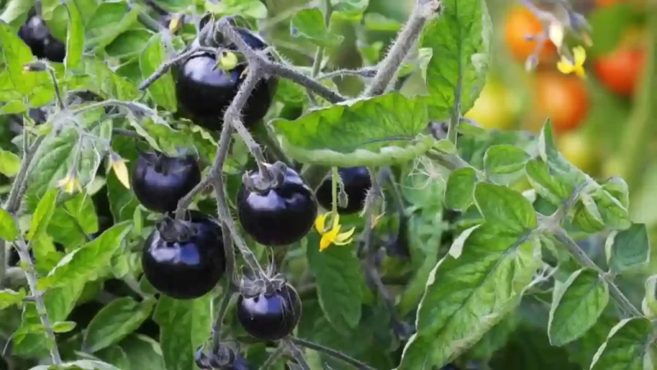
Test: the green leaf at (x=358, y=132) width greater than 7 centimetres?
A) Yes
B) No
B) No
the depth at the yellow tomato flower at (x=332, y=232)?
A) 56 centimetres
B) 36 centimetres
A) 56 centimetres
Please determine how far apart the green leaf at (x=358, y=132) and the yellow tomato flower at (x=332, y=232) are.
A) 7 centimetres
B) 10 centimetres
A) 7 centimetres
